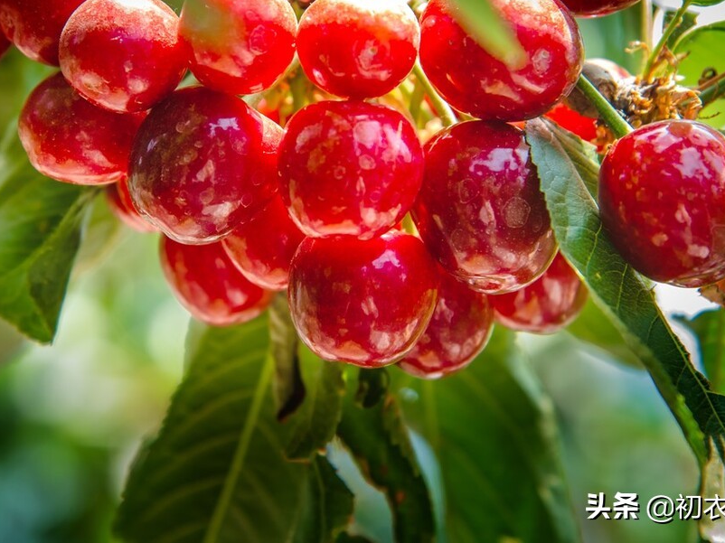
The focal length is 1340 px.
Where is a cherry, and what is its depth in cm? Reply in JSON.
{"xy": [484, 207], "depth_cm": 17.4}
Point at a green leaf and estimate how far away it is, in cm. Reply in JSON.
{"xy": [25, 242], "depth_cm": 24.2}
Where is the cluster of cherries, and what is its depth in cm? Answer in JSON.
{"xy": [348, 145], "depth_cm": 17.2}
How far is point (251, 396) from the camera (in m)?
0.261
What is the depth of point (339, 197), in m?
0.171
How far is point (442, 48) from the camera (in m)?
0.177
